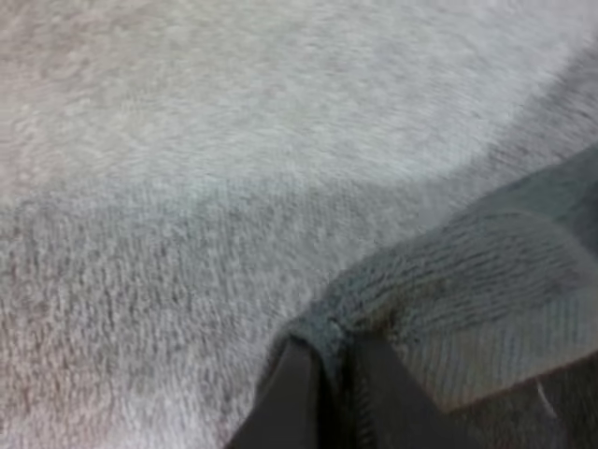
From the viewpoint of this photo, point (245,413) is 20 cm away.
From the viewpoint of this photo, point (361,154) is 21 cm away.
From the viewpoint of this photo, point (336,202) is 21 cm away.
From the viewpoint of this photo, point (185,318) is 19 cm away.
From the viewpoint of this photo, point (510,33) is 24 cm away.
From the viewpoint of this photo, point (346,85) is 21 cm away.
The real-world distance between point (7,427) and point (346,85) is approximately 16 cm.
